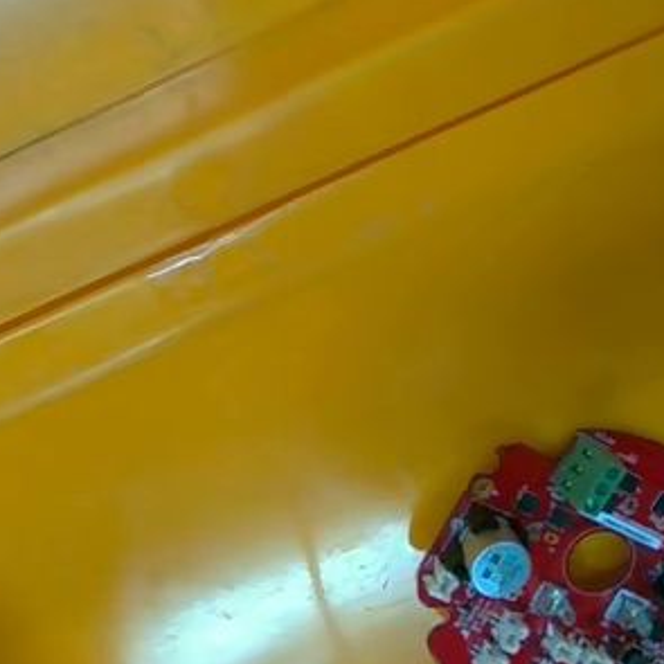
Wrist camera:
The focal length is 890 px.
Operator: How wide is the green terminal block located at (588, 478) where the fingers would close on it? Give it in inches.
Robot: 0.6 inches
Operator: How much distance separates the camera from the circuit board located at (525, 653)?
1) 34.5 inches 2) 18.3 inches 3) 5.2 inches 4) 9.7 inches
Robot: 4)
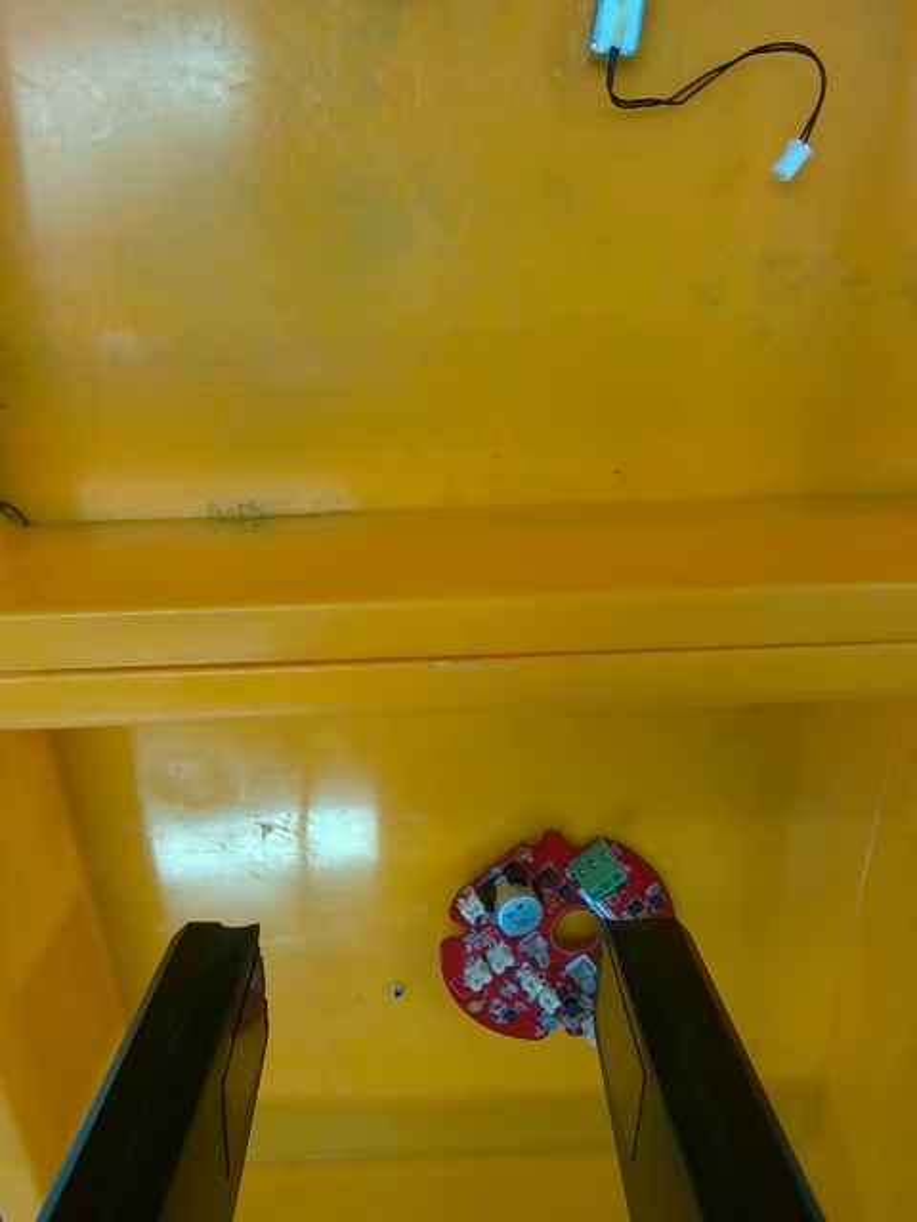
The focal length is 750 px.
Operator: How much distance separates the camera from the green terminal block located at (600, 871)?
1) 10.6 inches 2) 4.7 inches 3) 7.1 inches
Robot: 1)
